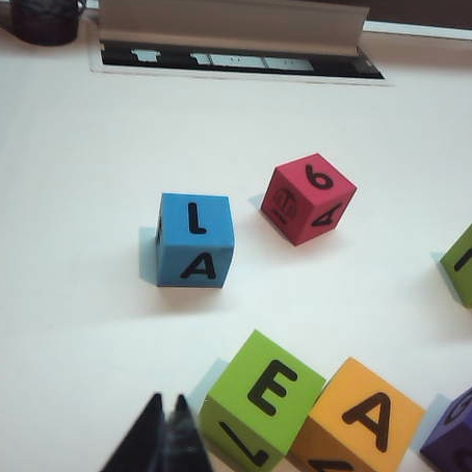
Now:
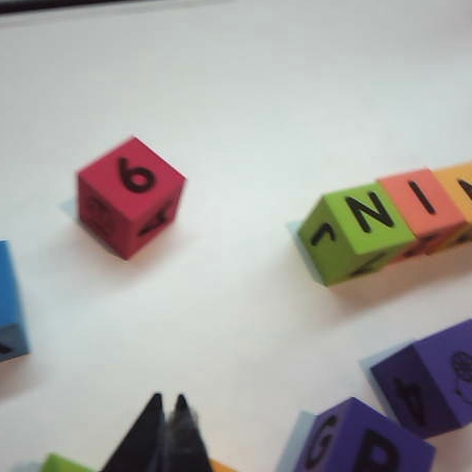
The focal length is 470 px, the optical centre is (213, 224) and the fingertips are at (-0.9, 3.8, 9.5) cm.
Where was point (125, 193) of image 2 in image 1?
[310, 187]
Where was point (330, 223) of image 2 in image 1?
out of view
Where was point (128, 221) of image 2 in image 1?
[311, 206]
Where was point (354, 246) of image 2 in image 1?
out of view
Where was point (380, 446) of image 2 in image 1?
out of view
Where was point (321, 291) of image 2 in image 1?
[460, 310]
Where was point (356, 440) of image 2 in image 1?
out of view
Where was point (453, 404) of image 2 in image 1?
out of view
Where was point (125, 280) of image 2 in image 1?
[293, 259]
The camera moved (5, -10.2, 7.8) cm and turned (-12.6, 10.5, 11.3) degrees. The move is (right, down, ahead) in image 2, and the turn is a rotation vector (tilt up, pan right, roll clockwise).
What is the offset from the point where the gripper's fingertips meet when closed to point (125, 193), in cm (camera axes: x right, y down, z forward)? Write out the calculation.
Same point in image 1: (310, 187)
Lens distortion: small
Corrected for the turn = (310, 187) rotated by (12.6, -10.5, -11.3) degrees = (205, 71)
Parallax in y = 71 - 193 = -122 px
Pixels from centre = 71 - 224 = -153 px
Depth = (focal length · move down - pixels from centre · move ahead) / parallax = (470 · (-10.2) - (-153) · 7.8) / (-122) = (-4794 - (-1193.4)) / (-122) = -3600.6 / (-122) = 29.5 cm
Right of the camera = (x - centre x) · depth / focal length = (125 - 213) · 29.5 / 470 = -5.5 cm
Down from the camera = (y - centre y) · depth / focal length = (193 - 224) · 29.5 / 470 = -1.9 cm
From the fingertips = (right, down, depth) - fingertips = (-5.5, -1.9, 29.5) - (-0.9, 3.8, 9.5) = (-4.6, -5.7, 20.0) cm
Between the fingers? no
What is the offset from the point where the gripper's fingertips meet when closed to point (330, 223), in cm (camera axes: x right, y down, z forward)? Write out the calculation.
Same point in image 1: out of view, so can't triangulate
Depth ≈ 32.7 cm
Right of the camera = (x - centre x) · depth / focal length = (330 - 213) · 32.7 / 470 = 8.1 cm
Down from the camera = (y - centre y) · depth / focal length = (223 - 224) · 32.7 / 470 = -0.1 cm
From the fingertips = (right, down, depth) - fingertips = (8.1, -0.1, 32.7) - (-0.9, 3.8, 9.5) = (9.0, -3.9, 23.2) cm
Between the fingers? no
